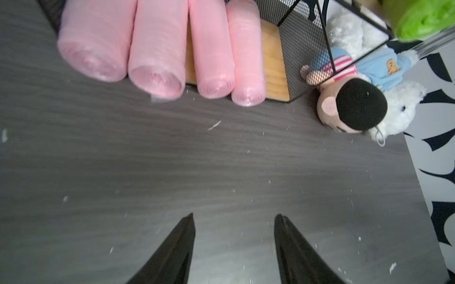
Looking from the camera, where would a wedge on the lime green roll located at (417, 18) stop it from drifting sideways into the pink roll located at (93, 42), right or left? Answer: Left.
So that the arms' paths don't cross, which object should the left-hand arm in the image handle, the pink roll located at (93, 42) or the lime green roll located at (417, 18)? Answer: The pink roll.
